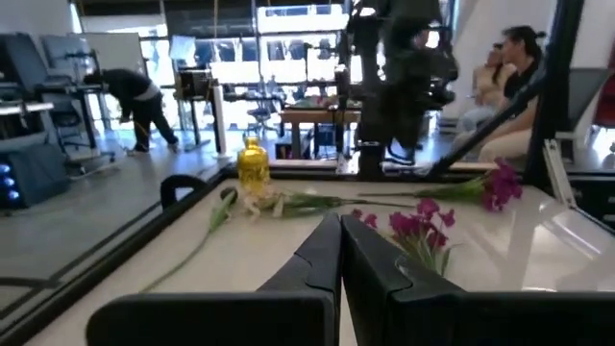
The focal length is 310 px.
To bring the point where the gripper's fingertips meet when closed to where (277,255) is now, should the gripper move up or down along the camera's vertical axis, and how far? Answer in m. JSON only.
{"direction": "down", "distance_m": 0.096}

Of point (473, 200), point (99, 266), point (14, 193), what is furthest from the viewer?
point (14, 193)

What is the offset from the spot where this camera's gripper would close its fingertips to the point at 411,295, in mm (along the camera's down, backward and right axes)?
(2, 54, 8)

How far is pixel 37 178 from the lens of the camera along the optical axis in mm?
2798

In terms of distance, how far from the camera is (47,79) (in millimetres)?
3441

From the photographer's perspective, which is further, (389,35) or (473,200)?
(473,200)

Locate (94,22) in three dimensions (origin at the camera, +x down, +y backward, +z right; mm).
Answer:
(-2220, -4456, -3130)

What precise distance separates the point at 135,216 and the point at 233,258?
2.467 m

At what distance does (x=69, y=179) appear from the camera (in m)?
3.182

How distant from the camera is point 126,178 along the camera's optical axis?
3.440 meters

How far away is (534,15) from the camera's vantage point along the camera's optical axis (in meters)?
4.184

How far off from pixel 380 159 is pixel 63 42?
4.146 m

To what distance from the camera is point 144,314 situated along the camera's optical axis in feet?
0.117

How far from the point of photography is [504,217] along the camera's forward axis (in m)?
0.554

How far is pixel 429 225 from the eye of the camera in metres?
0.447

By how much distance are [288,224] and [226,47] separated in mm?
4268

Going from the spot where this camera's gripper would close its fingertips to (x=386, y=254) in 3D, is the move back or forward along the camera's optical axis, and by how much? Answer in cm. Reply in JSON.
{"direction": "back", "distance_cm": 3.5}

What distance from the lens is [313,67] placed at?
4.234 m

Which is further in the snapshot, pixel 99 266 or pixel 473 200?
pixel 473 200

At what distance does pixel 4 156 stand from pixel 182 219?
3.086 meters

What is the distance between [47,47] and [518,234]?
14.583 ft

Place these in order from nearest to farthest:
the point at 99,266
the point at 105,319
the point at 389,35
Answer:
the point at 105,319, the point at 99,266, the point at 389,35

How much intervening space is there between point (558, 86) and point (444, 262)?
498mm

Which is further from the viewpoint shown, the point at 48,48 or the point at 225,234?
the point at 48,48

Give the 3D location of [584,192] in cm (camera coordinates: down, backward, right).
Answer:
(3.8, -68.2, 60.8)

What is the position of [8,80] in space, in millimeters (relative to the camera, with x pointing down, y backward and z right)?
(-966, -3121, -3061)

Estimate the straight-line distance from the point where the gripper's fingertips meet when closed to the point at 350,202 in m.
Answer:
0.502
